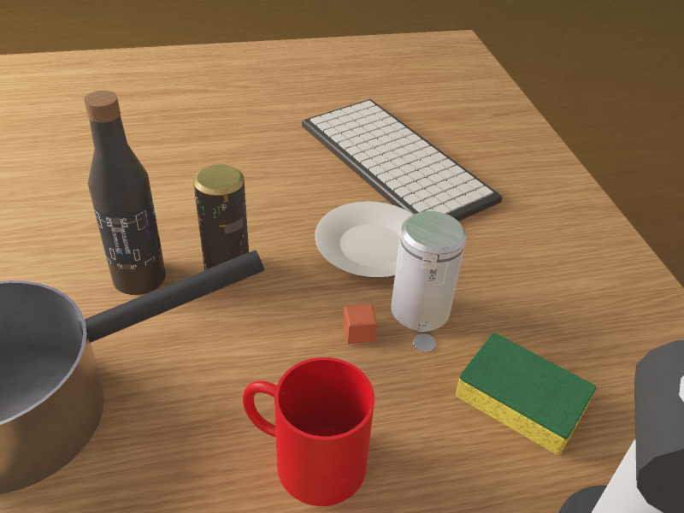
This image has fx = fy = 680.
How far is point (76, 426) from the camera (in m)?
0.60
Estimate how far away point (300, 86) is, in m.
1.14
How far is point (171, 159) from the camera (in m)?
0.97
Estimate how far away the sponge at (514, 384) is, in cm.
61.9
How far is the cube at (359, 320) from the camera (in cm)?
71.6
